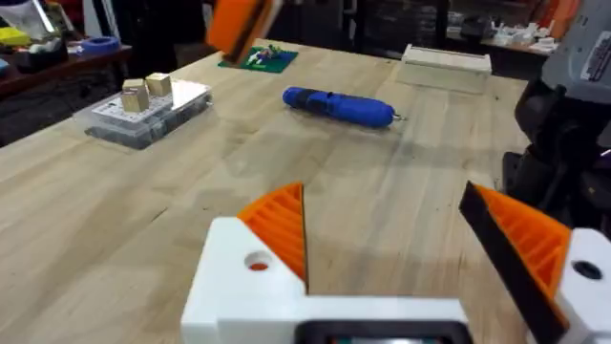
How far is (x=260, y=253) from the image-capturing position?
0.110 m

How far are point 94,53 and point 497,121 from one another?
4.118 ft

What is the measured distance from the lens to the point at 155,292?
0.324 metres

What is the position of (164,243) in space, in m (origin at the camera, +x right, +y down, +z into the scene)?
(-0.148, 0.072, 0.373)

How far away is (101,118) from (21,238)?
22.6 cm

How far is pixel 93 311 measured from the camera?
30.5 cm

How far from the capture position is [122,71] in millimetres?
2448

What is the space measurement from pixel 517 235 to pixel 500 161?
46.3 centimetres

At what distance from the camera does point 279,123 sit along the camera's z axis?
1.987 feet

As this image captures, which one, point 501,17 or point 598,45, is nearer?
point 598,45

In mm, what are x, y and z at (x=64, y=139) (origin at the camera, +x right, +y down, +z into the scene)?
(-369, -55, 538)

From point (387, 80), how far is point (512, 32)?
1.478 meters

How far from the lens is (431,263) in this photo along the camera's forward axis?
1.192 ft

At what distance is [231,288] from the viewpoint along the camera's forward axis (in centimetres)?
9.7

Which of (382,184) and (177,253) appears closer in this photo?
(177,253)

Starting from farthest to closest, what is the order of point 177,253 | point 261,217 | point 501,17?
point 501,17, point 177,253, point 261,217

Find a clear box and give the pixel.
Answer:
[149,113]

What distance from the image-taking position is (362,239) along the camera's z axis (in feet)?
1.273

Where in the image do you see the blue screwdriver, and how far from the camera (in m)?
(340, 105), 0.598 m
